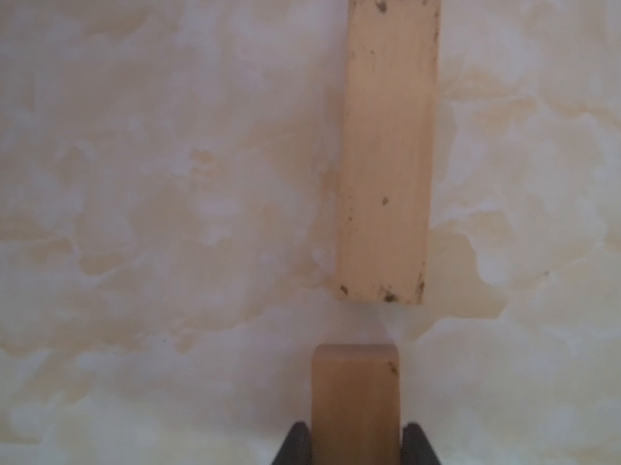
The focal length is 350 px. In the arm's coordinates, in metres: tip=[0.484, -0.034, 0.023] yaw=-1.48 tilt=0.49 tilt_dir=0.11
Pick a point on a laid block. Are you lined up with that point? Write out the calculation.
Laid block: at (386, 145)
Spot straight below the gripper: (357, 439)
Offset right in the image: about 0.008 m
Offset up in the image: about 0.074 m
Image right, in the arm's axes = (cos(yaw), sin(yaw)) = (cos(-1.48), sin(-1.48)) = (0.091, -0.996)
Image up, in the arm's axes = (-sin(yaw), cos(yaw)) = (0.996, 0.091)
Move = offset right * image right + offset up * image up = 0.008 * (0.091, -0.996) + 0.074 * (0.996, 0.091) = (0.074, -0.001) m
New position = tip + move = (0.484, -0.034) + (0.074, -0.001) = (0.558, -0.035) m
Distance to move = sqrt(0.074^2 + (-0.001)^2) = 0.074 m
Lined up (within 0.02 m)? 0.074 >= 0.02, so no
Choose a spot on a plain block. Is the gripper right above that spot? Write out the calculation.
Plain block: at (354, 391)
Spot straight below the gripper: (357, 439)
Offset right in the image: about -0.001 m
Offset up in the image: about 0.016 m
Image right, in the arm's axes = (cos(yaw), sin(yaw)) = (cos(-1.48), sin(-1.48)) = (0.091, -0.996)
Image up, in the arm's axes = (-sin(yaw), cos(yaw)) = (0.996, 0.091)
Move = offset right * image right + offset up * image up = -0.001 * (0.091, -0.996) + 0.016 * (0.996, 0.091) = (0.016, 0.002) m
New position = tip + move = (0.484, -0.034) + (0.016, 0.002) = (0.500, -0.032) m
Distance to move = sqrt(0.016^2 + 0.002^2) = 0.016 m
Lined up (within 0.02 m)? 0.016 < 0.02, so yes
